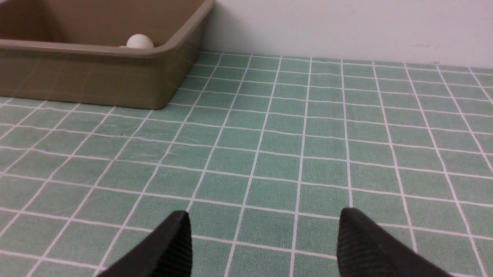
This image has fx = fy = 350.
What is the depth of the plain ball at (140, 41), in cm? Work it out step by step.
Real size ≈ 3.5 cm
Edges: (128, 40), (152, 42)
Size in the image = √((152 - 128)² + (42 - 40)²) = 24 px
Depth = focal length · real size / size in the image = 350 · 3.5 / 24 = 51.0 cm
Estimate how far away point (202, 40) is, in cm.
58.3
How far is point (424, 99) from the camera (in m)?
0.47
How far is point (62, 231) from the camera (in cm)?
29.3
